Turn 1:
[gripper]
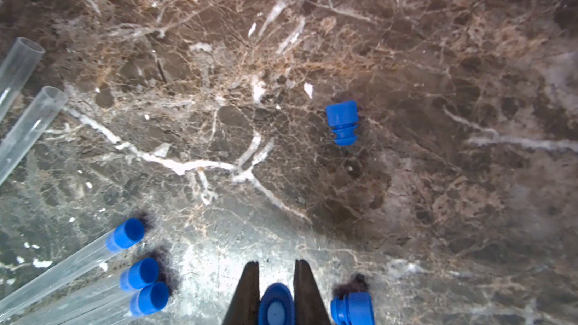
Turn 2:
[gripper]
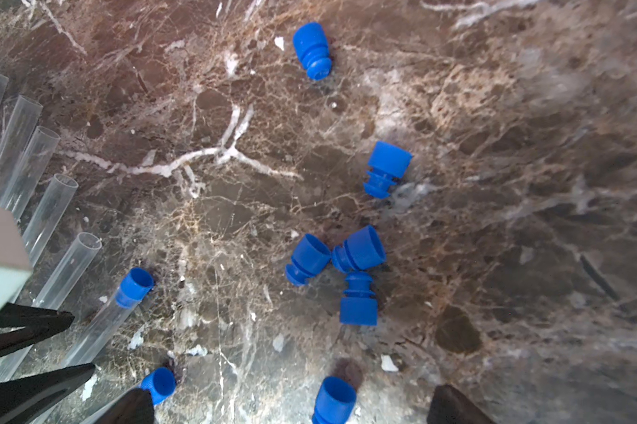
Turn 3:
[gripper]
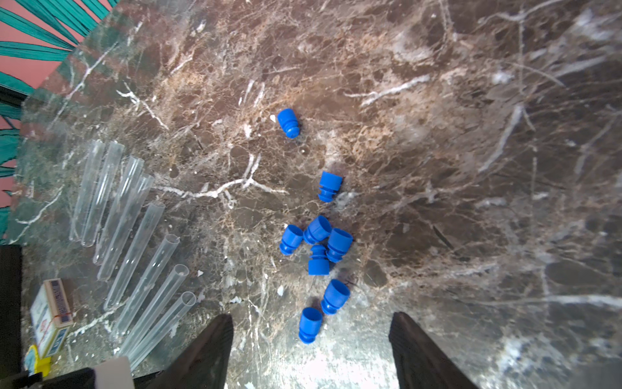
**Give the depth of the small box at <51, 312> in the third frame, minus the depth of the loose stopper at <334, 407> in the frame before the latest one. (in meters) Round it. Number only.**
0.19

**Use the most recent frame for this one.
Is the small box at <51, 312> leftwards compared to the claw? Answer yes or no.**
Yes

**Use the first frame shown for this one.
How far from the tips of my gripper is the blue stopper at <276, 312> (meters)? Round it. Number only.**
0.02

